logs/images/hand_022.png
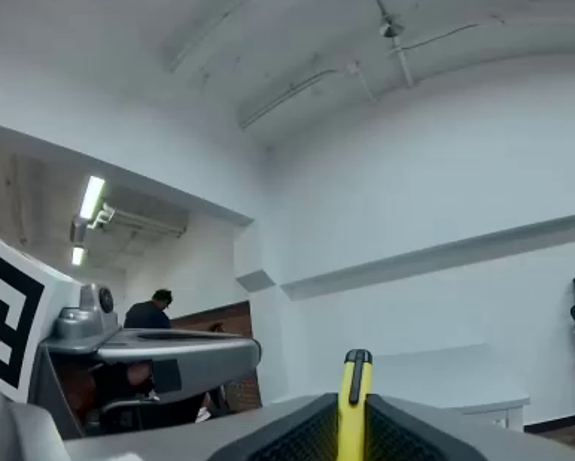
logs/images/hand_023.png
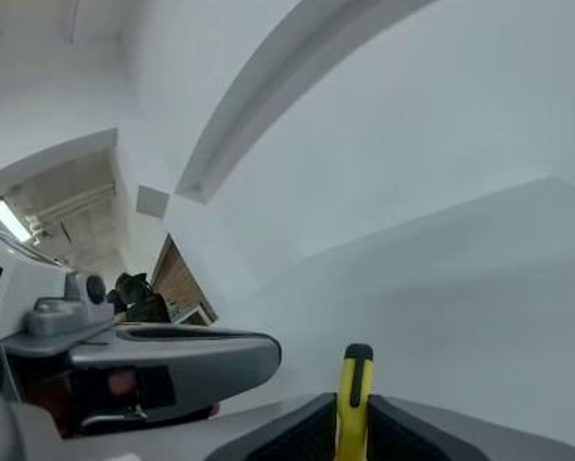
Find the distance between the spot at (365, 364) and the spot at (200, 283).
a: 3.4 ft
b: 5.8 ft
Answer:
b: 5.8 ft
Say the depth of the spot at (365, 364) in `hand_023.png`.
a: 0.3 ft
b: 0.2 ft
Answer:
a: 0.3 ft
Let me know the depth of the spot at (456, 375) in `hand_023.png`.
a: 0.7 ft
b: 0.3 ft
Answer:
b: 0.3 ft
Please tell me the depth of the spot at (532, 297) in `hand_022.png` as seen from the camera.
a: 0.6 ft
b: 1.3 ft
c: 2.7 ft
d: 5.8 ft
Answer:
c: 2.7 ft
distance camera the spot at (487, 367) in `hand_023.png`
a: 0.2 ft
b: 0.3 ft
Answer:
b: 0.3 ft
